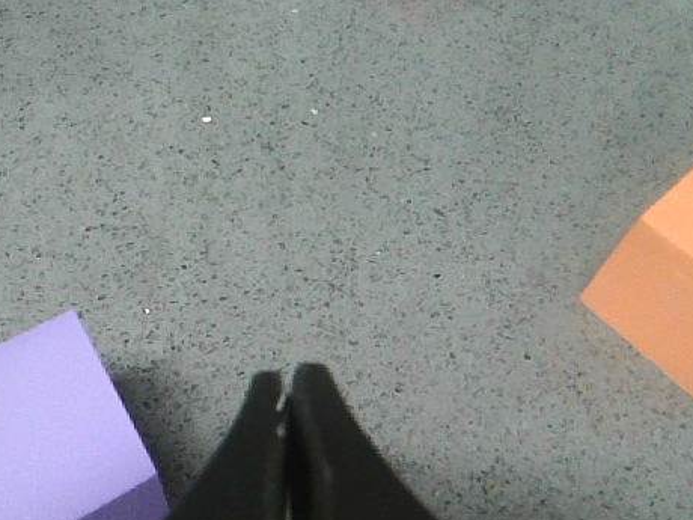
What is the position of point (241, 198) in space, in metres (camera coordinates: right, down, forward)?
(-0.047, -0.028, 0.330)

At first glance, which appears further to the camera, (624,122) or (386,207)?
(624,122)

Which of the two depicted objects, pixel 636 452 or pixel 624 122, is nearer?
pixel 636 452

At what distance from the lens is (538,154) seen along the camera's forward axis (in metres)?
0.365

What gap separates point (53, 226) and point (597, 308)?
0.760ft

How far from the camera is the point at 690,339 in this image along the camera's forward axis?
29.0 centimetres

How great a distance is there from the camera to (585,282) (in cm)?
33.0

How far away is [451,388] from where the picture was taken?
297 millimetres

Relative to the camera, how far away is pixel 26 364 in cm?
21.9

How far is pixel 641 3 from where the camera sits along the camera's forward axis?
432 mm

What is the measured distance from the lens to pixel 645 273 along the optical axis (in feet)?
0.947

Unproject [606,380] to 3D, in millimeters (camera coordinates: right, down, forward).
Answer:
(102, 47, 307)

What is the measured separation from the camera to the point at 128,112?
1.139 feet

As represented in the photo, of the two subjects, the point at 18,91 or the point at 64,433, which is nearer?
the point at 64,433

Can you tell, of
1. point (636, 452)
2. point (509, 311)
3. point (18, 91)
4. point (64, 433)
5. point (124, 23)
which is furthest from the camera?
point (124, 23)

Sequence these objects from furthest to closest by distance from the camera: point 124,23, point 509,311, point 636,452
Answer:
point 124,23 → point 509,311 → point 636,452

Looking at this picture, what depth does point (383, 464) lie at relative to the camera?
8.8 cm

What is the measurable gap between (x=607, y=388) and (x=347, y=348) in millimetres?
103

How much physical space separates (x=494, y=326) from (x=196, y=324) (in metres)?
0.122

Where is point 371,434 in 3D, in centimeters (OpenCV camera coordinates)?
(0.9, 6.5, 28.3)

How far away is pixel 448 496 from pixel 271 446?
0.201 m

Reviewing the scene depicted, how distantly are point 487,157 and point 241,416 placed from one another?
28.3cm

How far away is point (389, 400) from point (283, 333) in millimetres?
49
